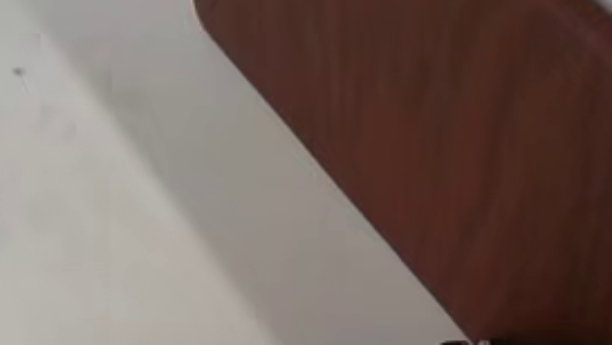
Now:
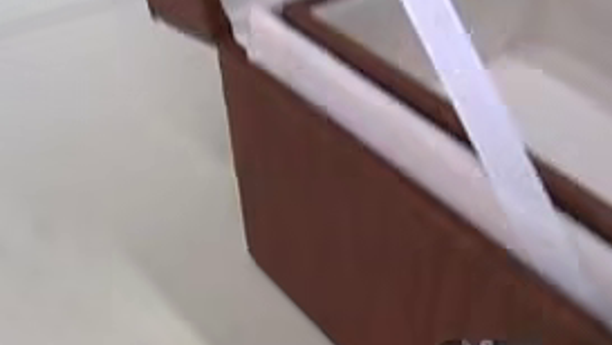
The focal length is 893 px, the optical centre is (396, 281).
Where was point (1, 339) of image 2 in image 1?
[11, 307]
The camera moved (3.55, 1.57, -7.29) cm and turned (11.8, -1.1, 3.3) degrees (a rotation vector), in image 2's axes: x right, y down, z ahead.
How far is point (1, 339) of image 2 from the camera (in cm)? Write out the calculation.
Match in image 1: (11, 307)
Lens distortion: small
Without the rotation = (11, 307) rotated by (-11.8, 1.1, -3.3) degrees = (27, 516)
Parallax in y = 516 − 339 = 177 px
Pixels from centre = 516 − 281 = 235 px
Depth = (focal length × move down − pixels from centre × move ahead) / parallax = (893 × 1.57 − 235 × (-7.29)) / 177 = (1402.01 − (-1713.15)) / 177 = 3115.16 / 177 = 17.6 cm
